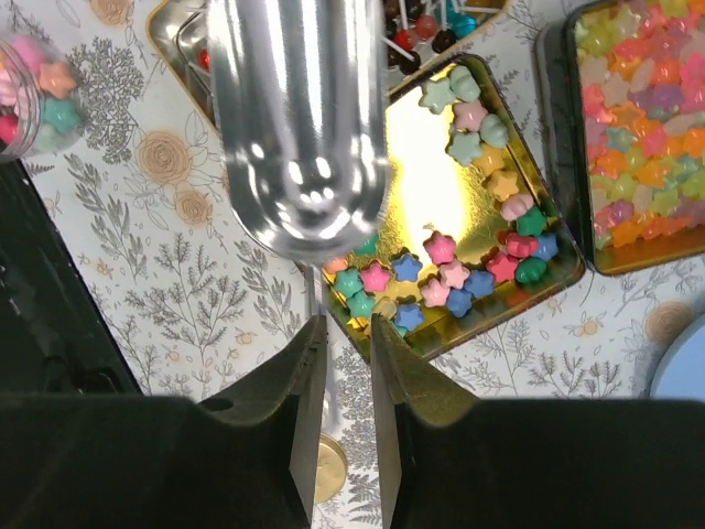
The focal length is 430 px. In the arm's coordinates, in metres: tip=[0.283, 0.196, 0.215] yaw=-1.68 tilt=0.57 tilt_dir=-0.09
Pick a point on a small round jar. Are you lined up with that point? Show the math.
Small round jar: pixel (33, 88)
Spot straight below the gripper: (355, 220)
Gap right in the picture ≈ -0.221 m
Gap up in the picture ≈ 0.094 m
Picture right, in the arm's axes = (cos(yaw), sin(yaw)) = (cos(-1.68), sin(-1.68)) = (-0.109, -0.994)
Picture up, in the arm's axes = (-sin(yaw), cos(yaw)) = (0.994, -0.109)
Move = gap right × picture right + gap up × picture up = -0.221 × (-0.109, -0.994) + 0.094 × (0.994, -0.109) = (0.118, 0.209) m
Goal = tip + move = (0.283, 0.196) + (0.118, 0.209) = (0.401, 0.405) m
Length of the move = √(0.118² + 0.209²) = 0.240 m
Lined up (within 0.02 m)? 0.240 ≥ 0.02, so no
